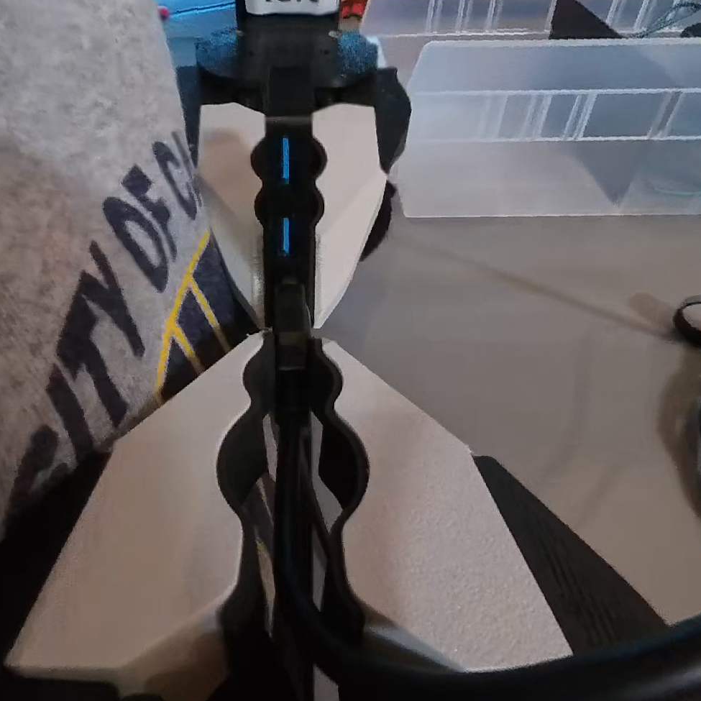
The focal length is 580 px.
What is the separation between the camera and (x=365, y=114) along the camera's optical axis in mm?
221

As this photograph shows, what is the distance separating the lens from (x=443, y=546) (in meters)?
0.079

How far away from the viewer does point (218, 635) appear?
6.6 centimetres

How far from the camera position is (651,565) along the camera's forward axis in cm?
20.9

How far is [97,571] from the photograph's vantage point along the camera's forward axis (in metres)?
0.071

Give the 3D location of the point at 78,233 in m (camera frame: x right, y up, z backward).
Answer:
(-0.044, 0.018, -0.090)

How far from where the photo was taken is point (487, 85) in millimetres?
318

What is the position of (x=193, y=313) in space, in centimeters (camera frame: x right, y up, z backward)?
(-3.7, 0.8, -13.3)

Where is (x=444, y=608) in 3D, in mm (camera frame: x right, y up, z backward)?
(11, -32, -70)

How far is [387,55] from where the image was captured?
0.482 metres

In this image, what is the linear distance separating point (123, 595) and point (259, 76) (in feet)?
0.682

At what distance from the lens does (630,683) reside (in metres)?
0.047

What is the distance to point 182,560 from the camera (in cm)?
7.3
